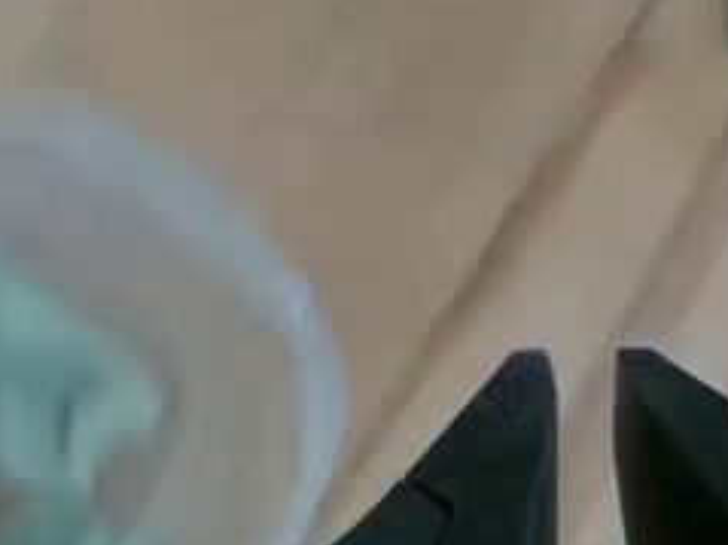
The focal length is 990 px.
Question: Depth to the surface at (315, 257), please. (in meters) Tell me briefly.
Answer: The camera is separated from the surface at (315, 257) by 0.230 m.

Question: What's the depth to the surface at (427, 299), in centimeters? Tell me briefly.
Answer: Seen from the camera, the surface at (427, 299) lies at a depth of 24.4 cm.

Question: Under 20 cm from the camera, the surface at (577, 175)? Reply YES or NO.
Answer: NO

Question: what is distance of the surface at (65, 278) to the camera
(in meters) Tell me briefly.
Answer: The surface at (65, 278) sits 0.203 m from the camera.

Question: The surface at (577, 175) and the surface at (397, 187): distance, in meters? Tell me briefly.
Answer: The surface at (397, 187) lies at a distance from the surface at (577, 175) of about 0.059 m.

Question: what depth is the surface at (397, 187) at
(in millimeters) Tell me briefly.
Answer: The surface at (397, 187) lies at roughly 242 mm from the camera.

